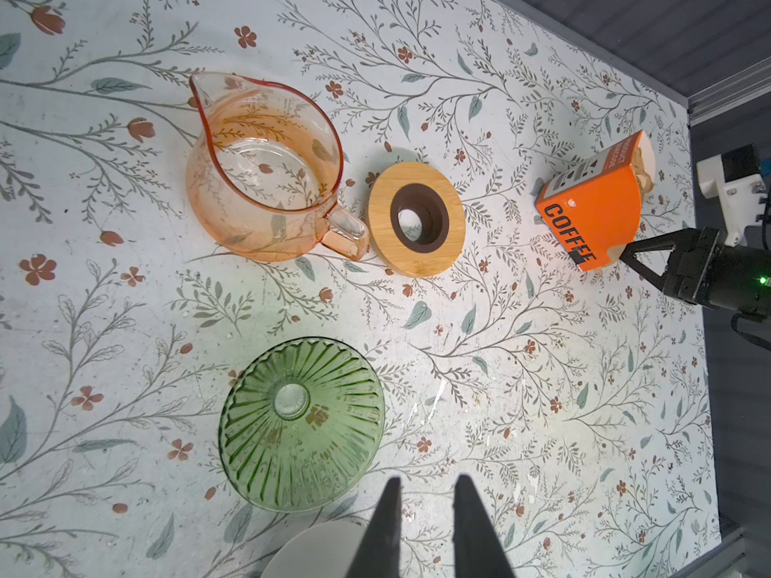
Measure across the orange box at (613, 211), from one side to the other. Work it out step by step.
Real size ≈ 9.7 cm
Edges: (585, 160), (630, 242)
Size in pixels = √((630 - 585)² + (242 - 160)²) = 94 px
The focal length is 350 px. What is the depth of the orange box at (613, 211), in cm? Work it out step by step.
Distance = focal length · real size / size in pixels = 350 · 9.7 / 94 = 36.1 cm
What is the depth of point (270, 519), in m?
0.267
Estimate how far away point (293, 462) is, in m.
0.238
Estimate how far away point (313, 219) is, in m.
0.230
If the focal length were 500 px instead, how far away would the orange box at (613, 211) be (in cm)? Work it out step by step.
Distance = focal length · real size / size in pixels = 500 · 9.7 / 94 = 51.6 cm
